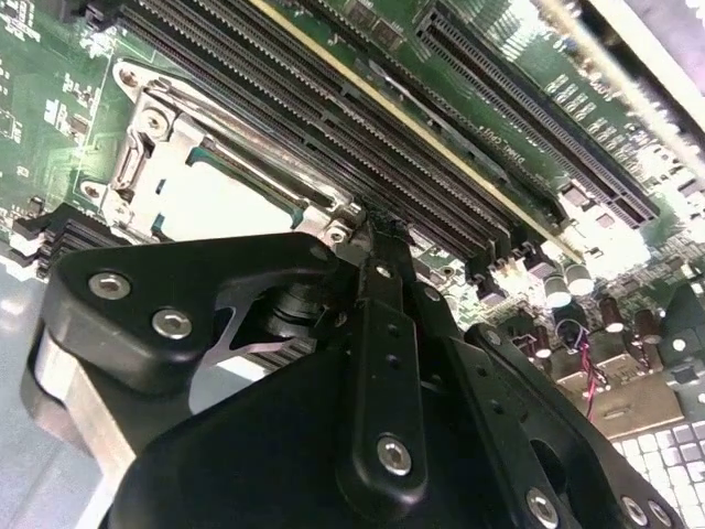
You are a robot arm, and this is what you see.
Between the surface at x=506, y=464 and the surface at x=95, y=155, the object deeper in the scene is the surface at x=95, y=155.
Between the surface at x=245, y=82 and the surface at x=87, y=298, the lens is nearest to the surface at x=87, y=298.
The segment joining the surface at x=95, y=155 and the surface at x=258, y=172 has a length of 0.062 meters.
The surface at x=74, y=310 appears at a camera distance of 0.065 meters.
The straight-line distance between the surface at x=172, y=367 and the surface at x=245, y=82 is 0.090 meters.
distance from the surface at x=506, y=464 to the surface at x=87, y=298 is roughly 0.070 meters
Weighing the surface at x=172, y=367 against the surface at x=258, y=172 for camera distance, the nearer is the surface at x=172, y=367.
